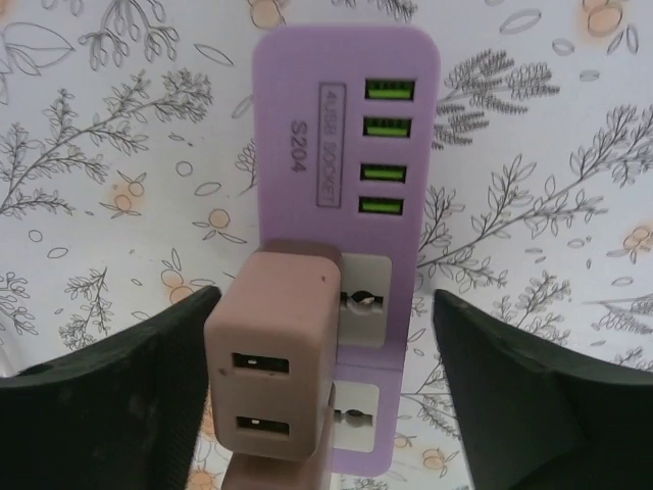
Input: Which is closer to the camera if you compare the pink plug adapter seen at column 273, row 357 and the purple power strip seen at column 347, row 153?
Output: the pink plug adapter
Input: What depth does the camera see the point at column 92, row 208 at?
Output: 16.4 cm or so.
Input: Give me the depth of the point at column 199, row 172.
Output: 15.1 cm from the camera.
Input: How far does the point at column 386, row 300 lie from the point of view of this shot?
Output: The depth is 12.6 cm.
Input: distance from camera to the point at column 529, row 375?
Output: Looks like 7.7 cm.
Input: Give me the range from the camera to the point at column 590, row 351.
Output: It's roughly 15.7 cm from the lens.
